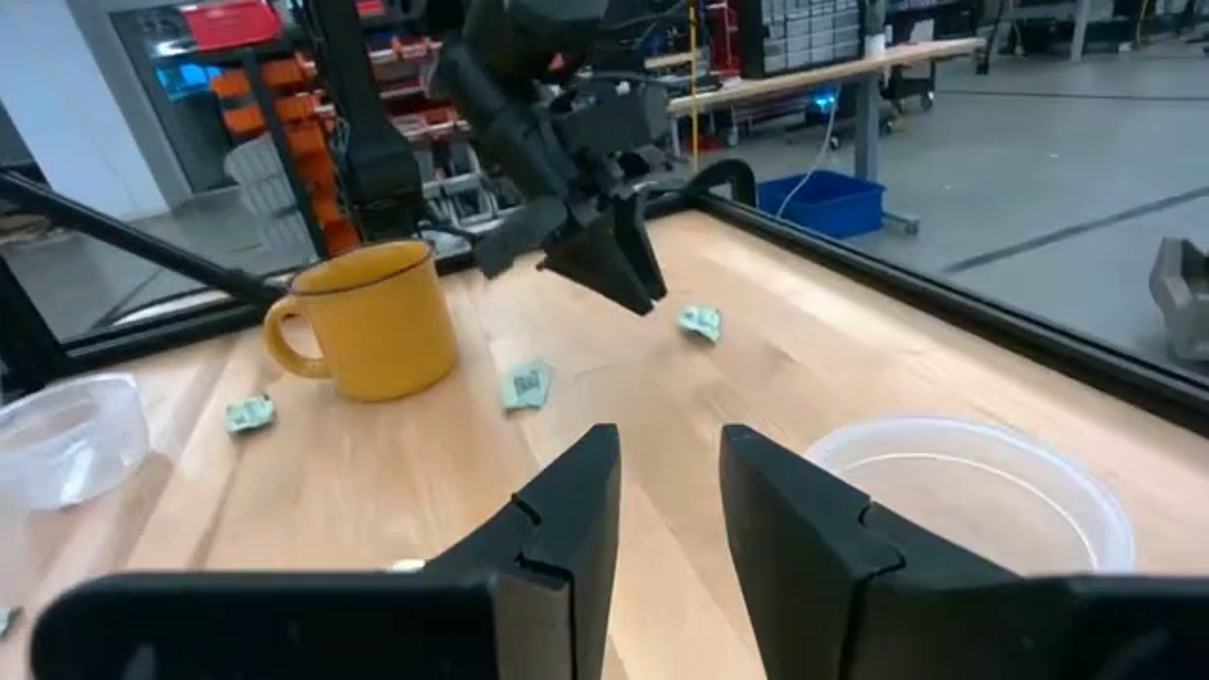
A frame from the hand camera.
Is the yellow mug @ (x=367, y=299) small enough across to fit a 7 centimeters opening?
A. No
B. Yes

A

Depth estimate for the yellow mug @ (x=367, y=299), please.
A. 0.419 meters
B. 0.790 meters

A

